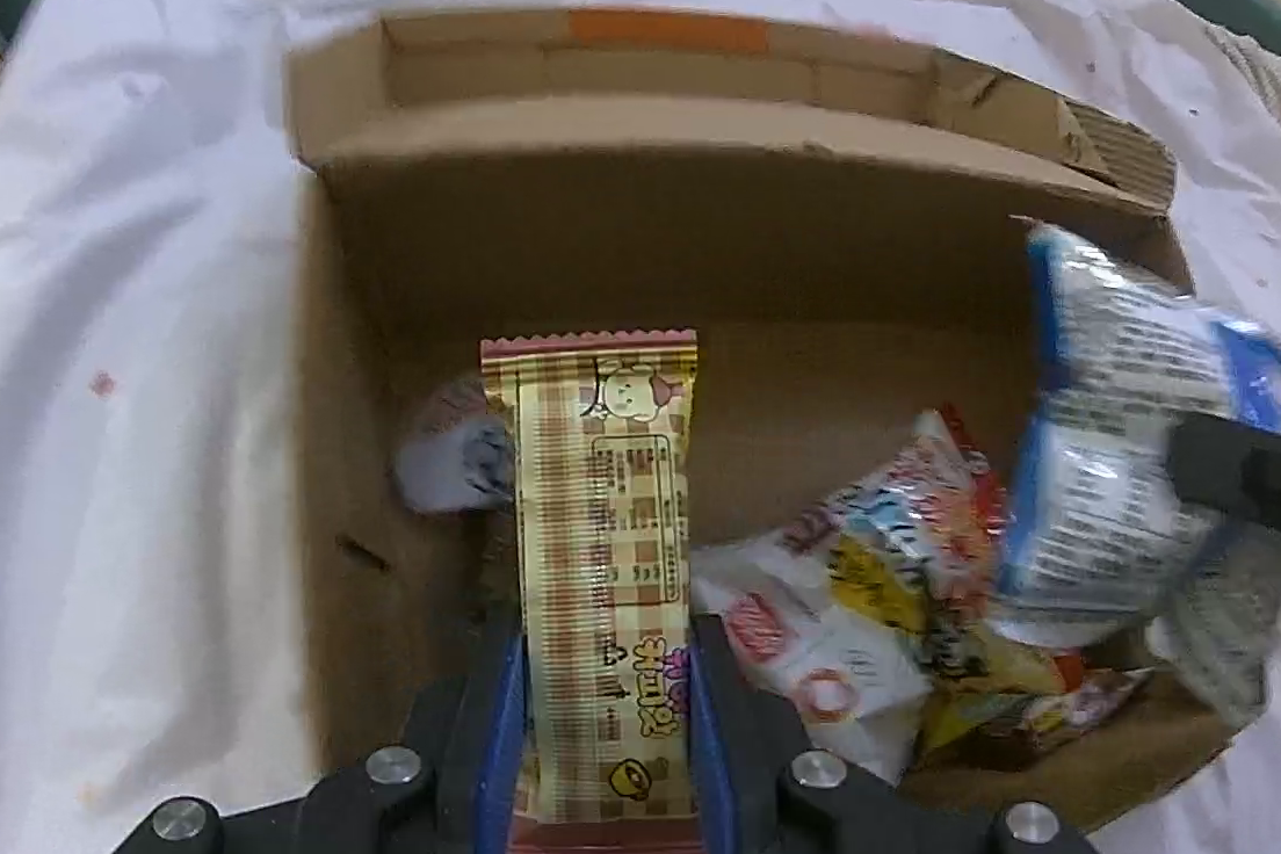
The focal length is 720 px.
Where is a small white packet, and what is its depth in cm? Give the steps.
Pixel: (447, 449)
Opposite edges: (447, 382), (457, 513)
Size in pixels = √((457 − 447)² + (513 − 382)²) = 131 px
True size ≈ 4.4 cm
Depth = focal length × true size / size in pixels = 720 × 4.4 / 131 = 24.2 cm
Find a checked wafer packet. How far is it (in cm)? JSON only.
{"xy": [605, 567], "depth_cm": 11.2}
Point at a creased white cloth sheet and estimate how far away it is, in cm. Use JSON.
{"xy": [132, 359], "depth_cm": 26.4}
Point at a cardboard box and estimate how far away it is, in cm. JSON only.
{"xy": [715, 245], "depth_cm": 20.5}
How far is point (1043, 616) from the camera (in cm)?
11.7
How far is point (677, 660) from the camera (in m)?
0.11
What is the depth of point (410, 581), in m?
0.22
